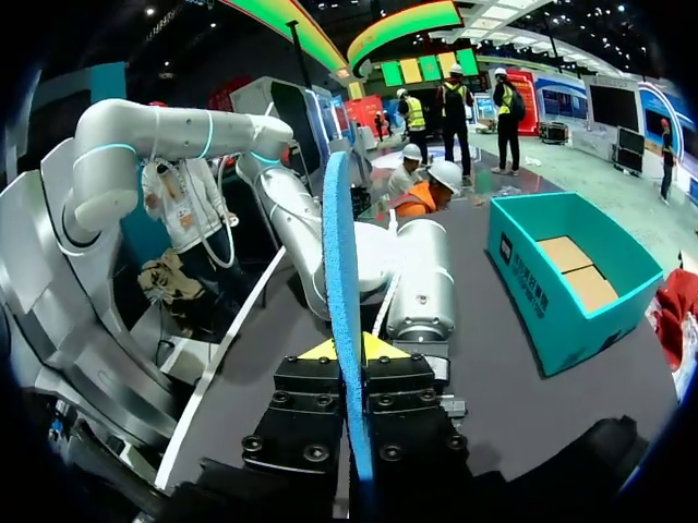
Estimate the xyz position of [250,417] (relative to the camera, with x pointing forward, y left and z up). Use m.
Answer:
(0.291, 0.173, -0.284)

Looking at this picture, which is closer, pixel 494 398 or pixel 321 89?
pixel 494 398

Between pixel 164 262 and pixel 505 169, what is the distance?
190.85 inches

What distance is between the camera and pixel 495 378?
26.4 centimetres

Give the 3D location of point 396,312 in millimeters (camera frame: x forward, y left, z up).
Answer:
(289, -58, -78)

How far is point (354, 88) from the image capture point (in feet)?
21.74

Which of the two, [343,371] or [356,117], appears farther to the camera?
[356,117]

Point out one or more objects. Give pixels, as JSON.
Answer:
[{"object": "insole", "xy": [339, 250]}]

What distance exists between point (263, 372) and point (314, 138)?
20.129ft

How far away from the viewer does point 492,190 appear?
104.86 inches

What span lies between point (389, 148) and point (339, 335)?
689.5 cm

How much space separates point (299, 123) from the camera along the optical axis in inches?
192.29

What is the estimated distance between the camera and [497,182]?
9.392 feet

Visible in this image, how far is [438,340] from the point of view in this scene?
260mm

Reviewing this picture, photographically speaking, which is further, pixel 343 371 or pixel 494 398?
pixel 494 398

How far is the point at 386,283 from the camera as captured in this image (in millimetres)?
330

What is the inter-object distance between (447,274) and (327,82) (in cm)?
827.3

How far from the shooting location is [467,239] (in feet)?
1.95
